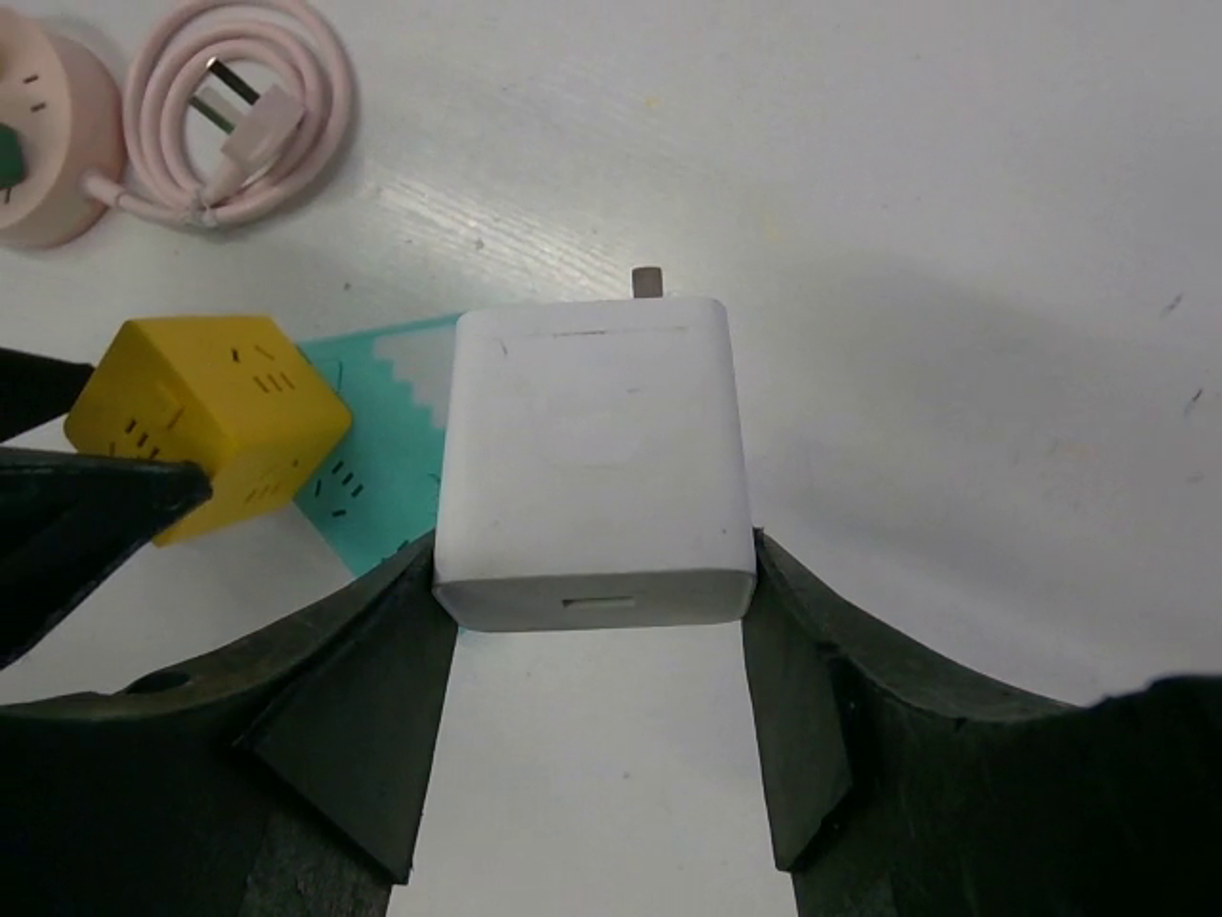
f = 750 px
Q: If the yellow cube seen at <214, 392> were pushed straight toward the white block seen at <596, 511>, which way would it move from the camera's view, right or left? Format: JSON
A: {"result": "right"}
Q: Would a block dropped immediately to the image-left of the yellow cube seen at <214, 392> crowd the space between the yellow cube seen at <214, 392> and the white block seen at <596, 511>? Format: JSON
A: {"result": "no"}
